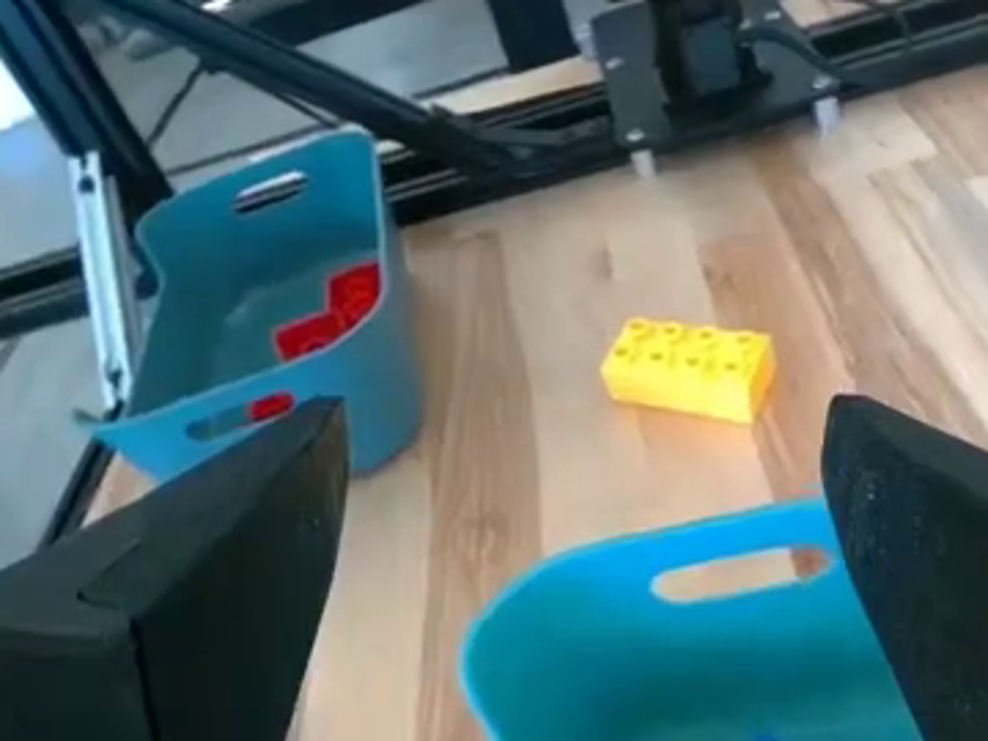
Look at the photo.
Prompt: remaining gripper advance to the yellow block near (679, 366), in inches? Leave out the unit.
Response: 9.1

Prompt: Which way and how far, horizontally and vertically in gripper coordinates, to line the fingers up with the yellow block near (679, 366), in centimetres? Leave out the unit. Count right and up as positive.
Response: [5.9, -10.2]

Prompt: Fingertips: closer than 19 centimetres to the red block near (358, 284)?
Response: No.

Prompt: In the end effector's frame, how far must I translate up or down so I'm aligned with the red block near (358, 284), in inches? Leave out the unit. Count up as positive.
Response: -4.4

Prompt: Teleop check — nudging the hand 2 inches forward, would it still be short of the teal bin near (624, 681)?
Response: Yes.

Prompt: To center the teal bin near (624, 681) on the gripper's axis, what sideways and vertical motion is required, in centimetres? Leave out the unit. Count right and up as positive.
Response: [2.2, -13.7]

